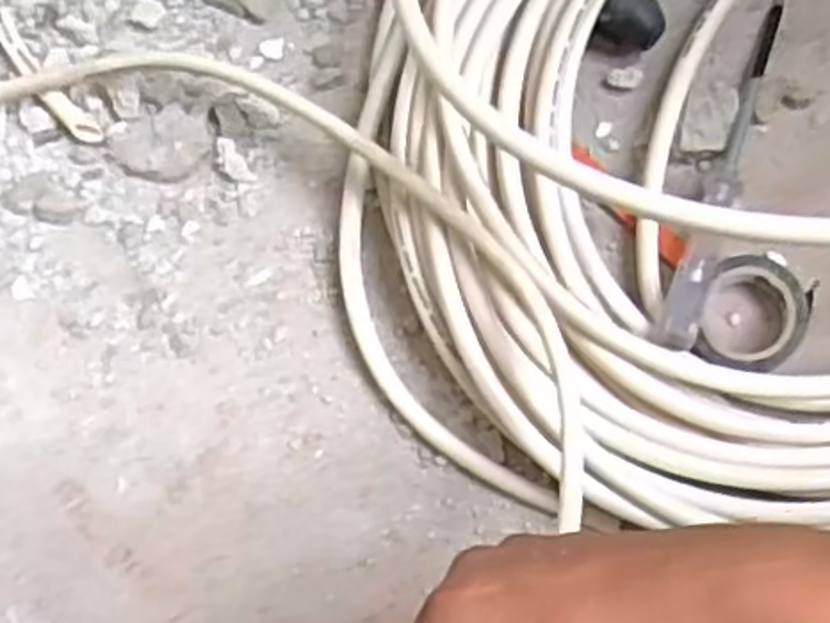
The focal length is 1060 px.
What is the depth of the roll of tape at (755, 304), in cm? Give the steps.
Edges: (771, 251), (739, 370)
Real span ~ 5.7 cm
Apparent span = sqrt((771 - 739)**2 + (370 - 251)**2) = 123 px
Distance from the camera = focal length * real span / apparent span = 1060 * 5.7 / 123 = 49.1 cm
